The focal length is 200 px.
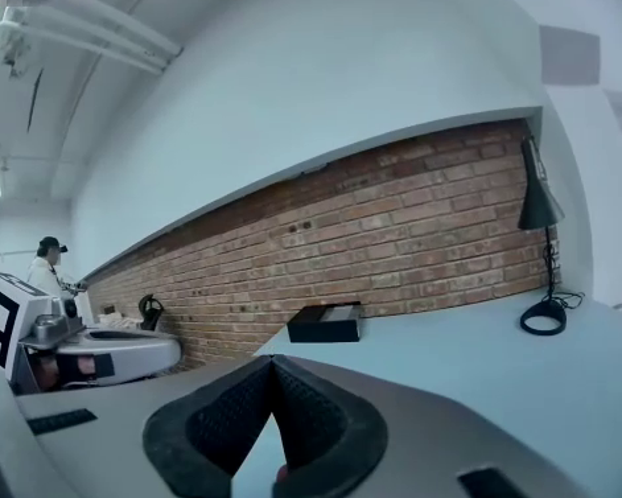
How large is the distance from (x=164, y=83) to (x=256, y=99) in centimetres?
106.6

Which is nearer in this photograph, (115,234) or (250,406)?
(250,406)

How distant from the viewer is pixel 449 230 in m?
0.72

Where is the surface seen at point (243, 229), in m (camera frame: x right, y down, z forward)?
(-0.351, -0.107, 1.005)

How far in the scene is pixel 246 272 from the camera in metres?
1.01

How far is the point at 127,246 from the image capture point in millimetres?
1255

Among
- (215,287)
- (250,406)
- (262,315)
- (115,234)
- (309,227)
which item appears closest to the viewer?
(250,406)

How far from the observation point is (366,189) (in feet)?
2.66

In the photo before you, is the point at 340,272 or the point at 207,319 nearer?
the point at 340,272

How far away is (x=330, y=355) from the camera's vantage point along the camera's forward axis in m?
0.58

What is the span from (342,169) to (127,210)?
66.95 inches

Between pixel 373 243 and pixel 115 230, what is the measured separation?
215.0 centimetres

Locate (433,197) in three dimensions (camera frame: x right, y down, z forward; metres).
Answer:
(0.481, -0.199, 0.734)

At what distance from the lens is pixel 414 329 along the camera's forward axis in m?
0.64

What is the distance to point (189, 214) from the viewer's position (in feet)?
3.19

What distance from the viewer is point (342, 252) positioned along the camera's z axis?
2.803ft

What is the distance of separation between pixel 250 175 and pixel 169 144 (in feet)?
2.45

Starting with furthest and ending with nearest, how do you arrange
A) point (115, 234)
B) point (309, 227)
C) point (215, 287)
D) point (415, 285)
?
point (115, 234), point (215, 287), point (309, 227), point (415, 285)

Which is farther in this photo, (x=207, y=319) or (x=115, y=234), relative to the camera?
(x=115, y=234)

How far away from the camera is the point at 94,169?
5.172 feet

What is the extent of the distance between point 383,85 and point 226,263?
1.11 m

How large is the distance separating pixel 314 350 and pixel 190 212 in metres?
0.93

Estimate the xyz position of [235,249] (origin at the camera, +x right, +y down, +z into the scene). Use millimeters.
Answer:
(-407, -2, 1030)
